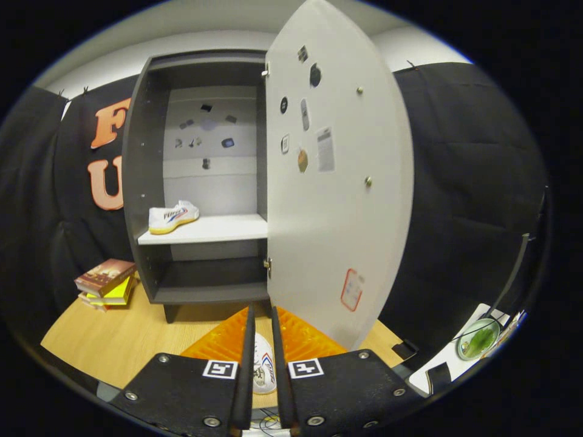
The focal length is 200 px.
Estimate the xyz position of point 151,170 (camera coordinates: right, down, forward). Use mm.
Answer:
(-393, -165, 453)

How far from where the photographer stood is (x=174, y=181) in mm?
593

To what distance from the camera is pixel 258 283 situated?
521mm

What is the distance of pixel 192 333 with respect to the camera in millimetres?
402

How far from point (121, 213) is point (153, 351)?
2.345 ft

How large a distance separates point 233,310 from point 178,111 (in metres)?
0.812

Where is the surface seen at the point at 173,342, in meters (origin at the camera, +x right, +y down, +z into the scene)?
(-0.291, 0.370, 0.348)

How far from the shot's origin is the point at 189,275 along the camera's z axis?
0.523 m

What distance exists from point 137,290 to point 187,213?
0.439 meters

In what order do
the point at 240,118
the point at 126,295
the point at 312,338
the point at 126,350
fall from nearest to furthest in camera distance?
the point at 312,338 → the point at 126,350 → the point at 126,295 → the point at 240,118

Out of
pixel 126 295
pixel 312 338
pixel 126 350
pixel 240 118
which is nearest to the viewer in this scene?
pixel 312 338

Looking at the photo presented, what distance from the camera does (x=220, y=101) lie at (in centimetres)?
58.7

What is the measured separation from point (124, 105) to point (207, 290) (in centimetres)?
103.1

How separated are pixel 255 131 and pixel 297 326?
0.712 m

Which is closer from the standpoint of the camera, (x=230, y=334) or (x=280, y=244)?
(x=230, y=334)

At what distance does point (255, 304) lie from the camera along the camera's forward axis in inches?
22.28

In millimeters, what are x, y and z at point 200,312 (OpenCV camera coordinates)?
(-268, 330, 498)

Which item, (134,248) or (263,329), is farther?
(263,329)

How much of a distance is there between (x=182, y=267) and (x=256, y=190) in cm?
40.1

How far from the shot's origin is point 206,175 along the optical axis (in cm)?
62.7

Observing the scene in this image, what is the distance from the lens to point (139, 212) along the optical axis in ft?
1.211

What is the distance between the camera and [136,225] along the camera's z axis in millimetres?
350

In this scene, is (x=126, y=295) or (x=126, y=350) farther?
(x=126, y=295)
